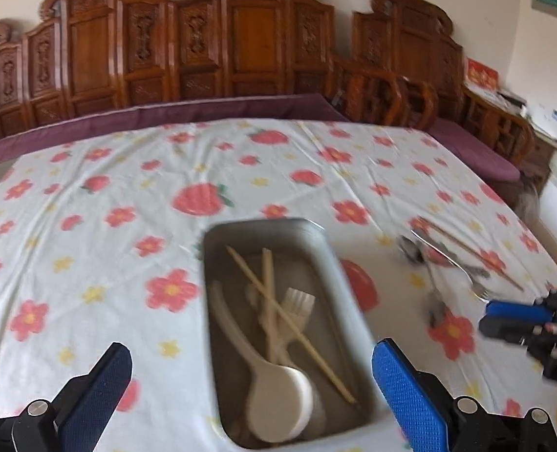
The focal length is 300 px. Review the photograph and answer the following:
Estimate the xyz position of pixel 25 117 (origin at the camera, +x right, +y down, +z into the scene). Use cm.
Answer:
(-114.0, -55.1, 95.4)

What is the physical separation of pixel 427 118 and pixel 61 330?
1021 millimetres

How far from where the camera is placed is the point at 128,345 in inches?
9.14

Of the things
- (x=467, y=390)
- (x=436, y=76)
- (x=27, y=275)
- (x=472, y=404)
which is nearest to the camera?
(x=472, y=404)

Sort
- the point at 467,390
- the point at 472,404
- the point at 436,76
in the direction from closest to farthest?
the point at 472,404 < the point at 467,390 < the point at 436,76

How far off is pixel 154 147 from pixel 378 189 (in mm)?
415

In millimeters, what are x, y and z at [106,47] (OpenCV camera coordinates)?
(-692, -785, 953)

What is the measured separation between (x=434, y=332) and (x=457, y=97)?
161.4 centimetres

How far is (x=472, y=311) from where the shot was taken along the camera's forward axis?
0.989 ft

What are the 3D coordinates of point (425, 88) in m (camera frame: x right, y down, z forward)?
(0.474, -0.450, 0.807)

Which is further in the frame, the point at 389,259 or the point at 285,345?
the point at 389,259

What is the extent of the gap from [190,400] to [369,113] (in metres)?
1.001

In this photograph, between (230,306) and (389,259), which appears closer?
(230,306)

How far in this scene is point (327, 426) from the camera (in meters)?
0.197

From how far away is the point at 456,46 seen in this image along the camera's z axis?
4.061 ft

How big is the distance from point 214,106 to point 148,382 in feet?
3.432

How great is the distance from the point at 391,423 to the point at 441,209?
14.67 inches

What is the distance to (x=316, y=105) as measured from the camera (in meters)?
1.135

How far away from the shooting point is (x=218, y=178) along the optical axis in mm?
456

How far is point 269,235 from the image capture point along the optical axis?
0.311 metres

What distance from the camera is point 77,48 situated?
911mm

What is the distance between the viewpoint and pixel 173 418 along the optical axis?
0.620ft

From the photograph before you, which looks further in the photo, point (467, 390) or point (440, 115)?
point (440, 115)
